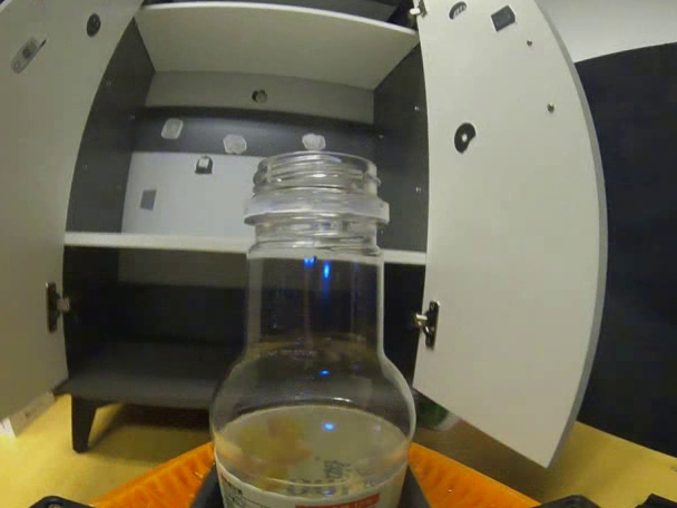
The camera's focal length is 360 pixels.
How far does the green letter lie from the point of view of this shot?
No green letter in this image.
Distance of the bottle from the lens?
0.079 m.
